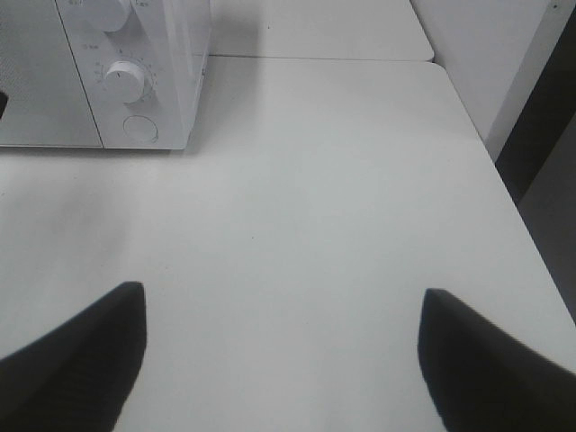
Prompt: Please tell me the depth of pixel x=486, y=165 as seen from the camera. Answer in centimetres. Answer in a sentence.
Response: Pixel x=486, y=165 appears at a camera distance of 54.0cm.

Prompt: What depth does the camera see pixel x=373, y=321 at (centimetres)? Answer in a sentence.
Response: The range from the camera to pixel x=373, y=321 is 38.8cm.

Prompt: what depth is pixel x=241, y=308 at
Answer in centimetres. Answer in a sentence.
Response: From the lens, pixel x=241, y=308 is about 39.2cm away.

Prompt: Which of pixel x=193, y=109 and pixel x=485, y=267 is at the front, depth-wise? Answer in a sentence.
Response: In this photo, of pixel x=193, y=109 and pixel x=485, y=267, the one closer to the camera is pixel x=485, y=267.

Prompt: Not the pixel distance, the real one: how far is pixel x=486, y=165 from pixel x=241, y=308 (centimetres)? Answer in a sentence.
Response: A string stretched from pixel x=486, y=165 to pixel x=241, y=308 would measure 34.2cm.

